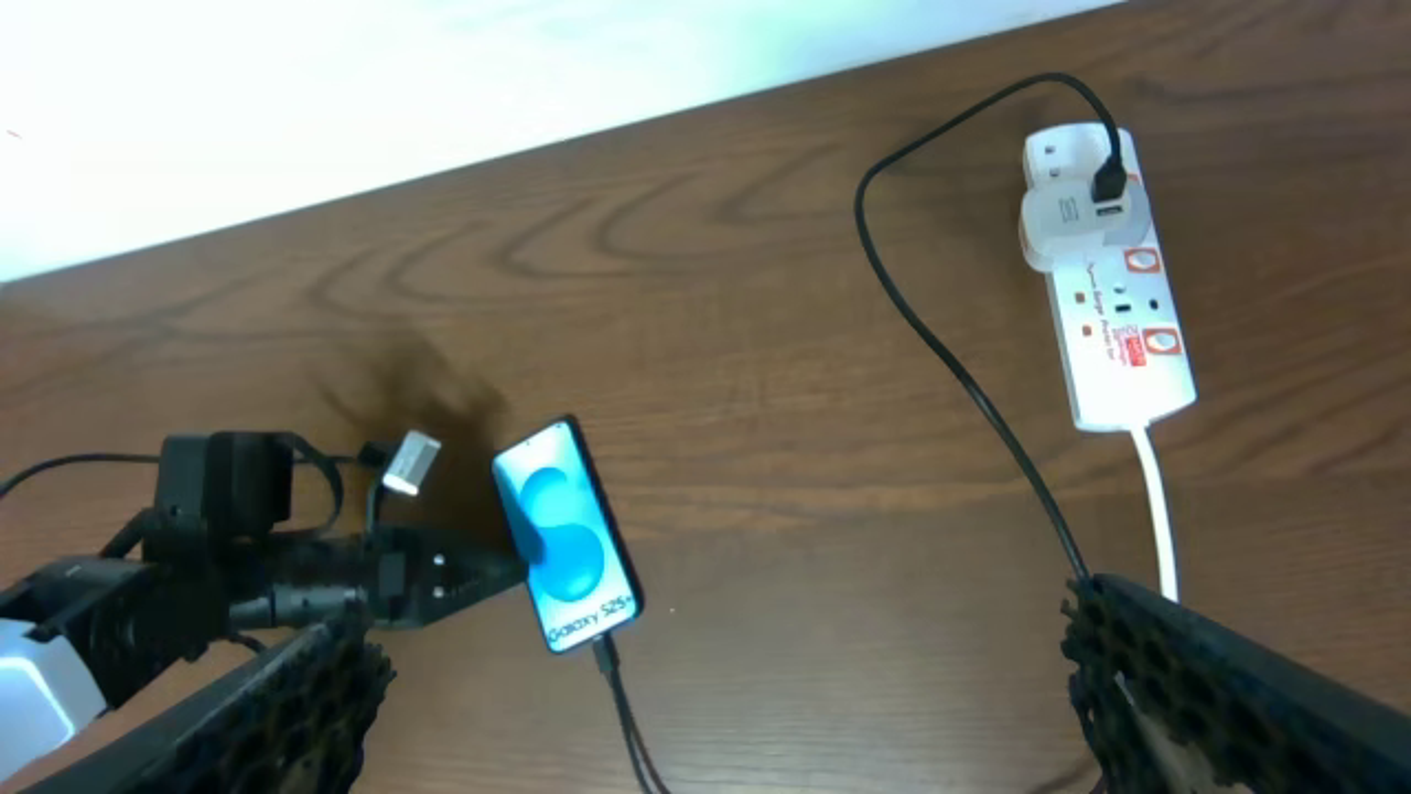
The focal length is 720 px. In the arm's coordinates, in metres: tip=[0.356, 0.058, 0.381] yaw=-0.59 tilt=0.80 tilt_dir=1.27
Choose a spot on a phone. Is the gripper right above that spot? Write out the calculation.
Phone: pixel (585, 594)
Going straight down, the gripper lands at: (875, 646)
Offset right in the image ≈ -0.196 m
Offset up in the image ≈ 0.032 m
Image right, in the arm's axes = (cos(yaw), sin(yaw)) = (cos(-0.59), sin(-0.59)) = (0.831, -0.556)
Image up, in the arm's axes = (-sin(yaw), cos(yaw)) = (0.556, 0.831)
Move = offset right × image right + offset up × image up = -0.196 × (0.831, -0.556) + 0.032 × (0.556, 0.831) = (-0.145, 0.136) m
Target = tip + move = (0.356, 0.058) + (-0.145, 0.136) = (0.211, 0.194) m
Length of the move = √((-0.145)² + 0.136²) = 0.199 m
Lined up (within 0.02 m)? 0.199 ≥ 0.02, so no
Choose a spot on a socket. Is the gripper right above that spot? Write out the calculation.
Socket: pixel (1118, 334)
Going straight down, the gripper lands at: (875, 646)
Offset right in the image ≈ 0.160 m
Offset up in the image ≈ 0.180 m
Image right, in the arm's axes = (cos(yaw), sin(yaw)) = (cos(-0.59), sin(-0.59)) = (0.831, -0.556)
Image up, in the arm's axes = (-sin(yaw), cos(yaw)) = (0.556, 0.831)
Move = offset right × image right + offset up × image up = 0.160 × (0.831, -0.556) + 0.180 × (0.556, 0.831) = (0.233, 0.061) m
Target = tip + move = (0.356, 0.058) + (0.233, 0.061) = (0.589, 0.119) m
Length of the move = √(0.233² + 0.061²) = 0.241 m
Lined up (within 0.02 m)? 0.241 ≥ 0.02, so no
